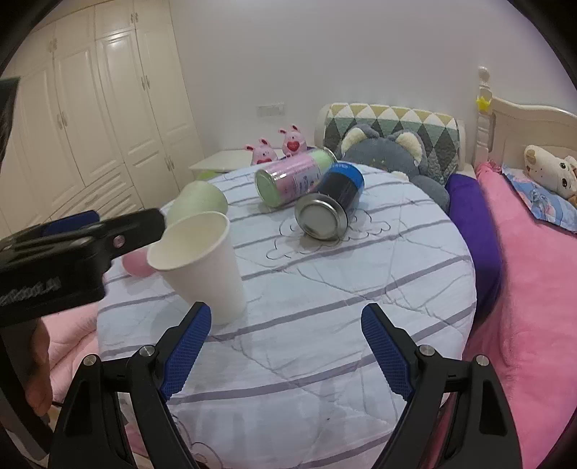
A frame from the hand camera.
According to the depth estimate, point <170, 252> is 177mm from the camera.
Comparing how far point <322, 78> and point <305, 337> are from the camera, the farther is point <322, 78>.
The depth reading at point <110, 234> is 72mm.
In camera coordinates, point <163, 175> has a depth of 1716mm.
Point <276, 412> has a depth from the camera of 123mm.
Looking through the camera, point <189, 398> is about 135mm away.
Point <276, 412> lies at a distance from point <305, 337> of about 67mm.
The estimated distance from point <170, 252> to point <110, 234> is 108mm.
